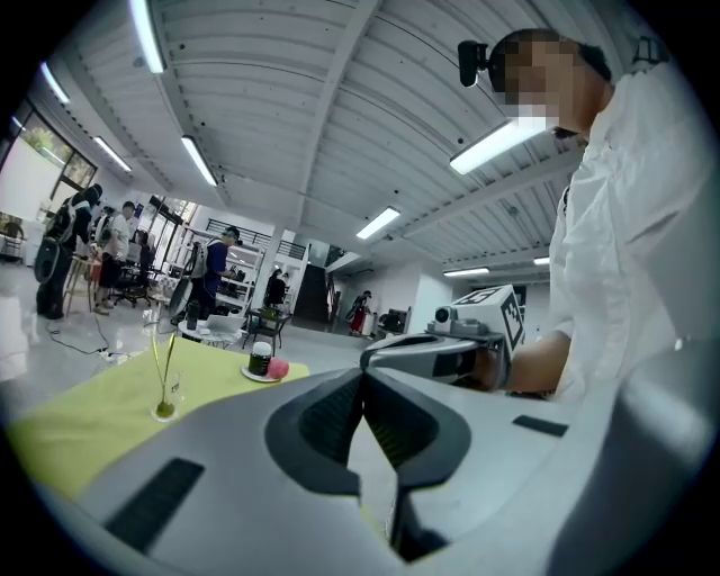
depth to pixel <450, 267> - 387.1 cm
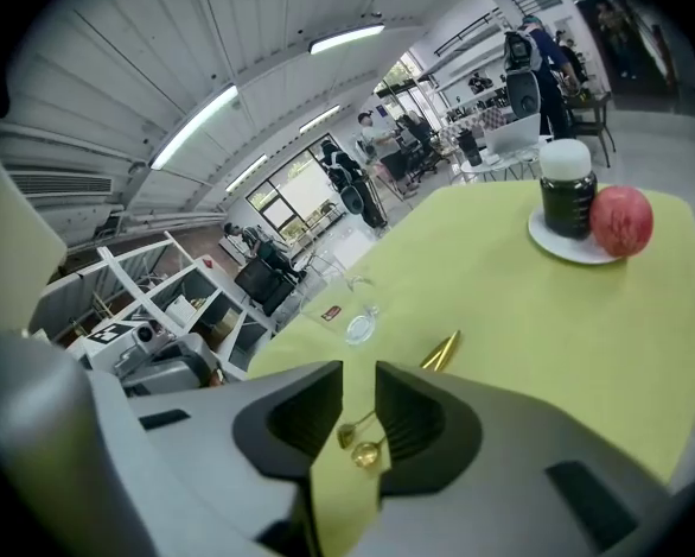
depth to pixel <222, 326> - 166.5 cm
